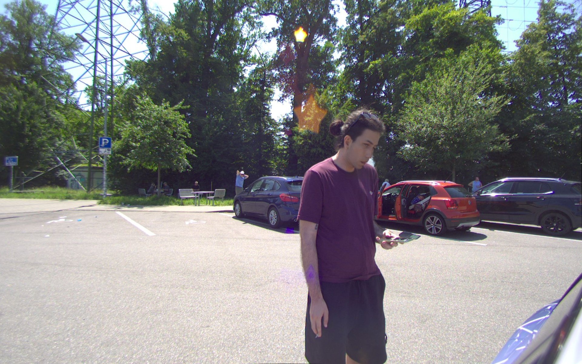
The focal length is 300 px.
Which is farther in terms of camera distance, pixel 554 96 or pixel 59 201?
pixel 554 96

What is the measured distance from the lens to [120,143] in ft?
97.9

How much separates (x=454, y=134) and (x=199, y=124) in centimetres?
1968

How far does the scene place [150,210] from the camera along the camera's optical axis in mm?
13777

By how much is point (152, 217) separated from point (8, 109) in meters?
26.4

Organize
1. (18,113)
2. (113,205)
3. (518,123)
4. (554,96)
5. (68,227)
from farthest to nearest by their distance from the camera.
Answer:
(18,113) > (554,96) > (518,123) > (113,205) > (68,227)

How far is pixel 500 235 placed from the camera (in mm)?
8139

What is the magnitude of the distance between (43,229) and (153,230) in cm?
331

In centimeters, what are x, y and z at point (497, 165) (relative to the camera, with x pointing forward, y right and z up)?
(1999, 1397, 81)

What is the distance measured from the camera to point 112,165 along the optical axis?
2991cm

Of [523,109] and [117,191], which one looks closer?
[523,109]

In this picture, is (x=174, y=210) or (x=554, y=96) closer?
(x=174, y=210)

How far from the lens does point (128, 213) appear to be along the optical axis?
12.5 meters

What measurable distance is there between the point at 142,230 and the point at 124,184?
2511cm

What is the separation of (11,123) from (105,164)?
7706mm

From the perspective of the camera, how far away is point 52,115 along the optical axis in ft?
148

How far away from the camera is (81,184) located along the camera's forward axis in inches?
1451

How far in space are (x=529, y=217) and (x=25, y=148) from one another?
35079mm

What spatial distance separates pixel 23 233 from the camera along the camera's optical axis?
26.4ft

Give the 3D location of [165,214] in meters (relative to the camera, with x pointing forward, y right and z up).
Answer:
(12.51, -5.05, -1.42)

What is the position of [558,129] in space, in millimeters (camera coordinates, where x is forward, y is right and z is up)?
(18918, 17059, 2959)

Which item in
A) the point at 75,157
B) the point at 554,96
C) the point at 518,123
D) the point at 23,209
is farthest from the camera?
the point at 75,157

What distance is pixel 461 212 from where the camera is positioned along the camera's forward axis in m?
7.97
